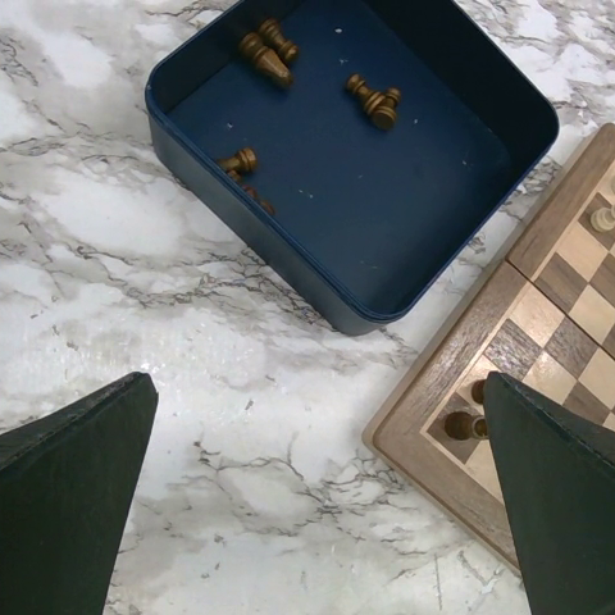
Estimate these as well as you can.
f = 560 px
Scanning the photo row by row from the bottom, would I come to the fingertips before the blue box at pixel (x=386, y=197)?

yes

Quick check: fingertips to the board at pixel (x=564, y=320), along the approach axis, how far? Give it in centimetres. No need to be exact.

14 cm

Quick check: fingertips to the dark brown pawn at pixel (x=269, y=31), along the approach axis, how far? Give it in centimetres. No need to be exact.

28 cm

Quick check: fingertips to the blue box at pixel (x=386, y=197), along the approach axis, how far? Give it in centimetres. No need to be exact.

21 cm

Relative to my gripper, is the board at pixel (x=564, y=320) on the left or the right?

right

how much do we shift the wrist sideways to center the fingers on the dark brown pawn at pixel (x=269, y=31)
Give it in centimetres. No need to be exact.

left: 4 cm

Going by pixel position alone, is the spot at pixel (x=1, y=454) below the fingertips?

yes

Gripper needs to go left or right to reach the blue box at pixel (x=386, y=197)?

right

